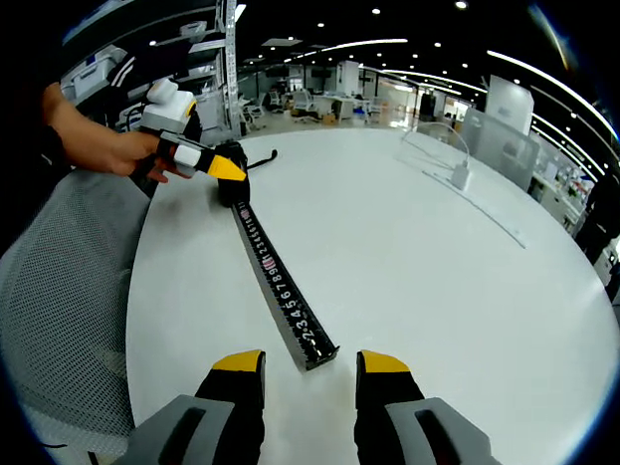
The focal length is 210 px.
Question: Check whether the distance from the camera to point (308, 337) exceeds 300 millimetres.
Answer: No

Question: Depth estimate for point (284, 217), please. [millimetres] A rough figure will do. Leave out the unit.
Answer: 269

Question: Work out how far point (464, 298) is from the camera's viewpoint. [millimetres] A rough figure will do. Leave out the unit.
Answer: 173

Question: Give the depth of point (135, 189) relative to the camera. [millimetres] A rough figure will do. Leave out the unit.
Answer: 303

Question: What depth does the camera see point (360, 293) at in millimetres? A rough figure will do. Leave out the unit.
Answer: 182

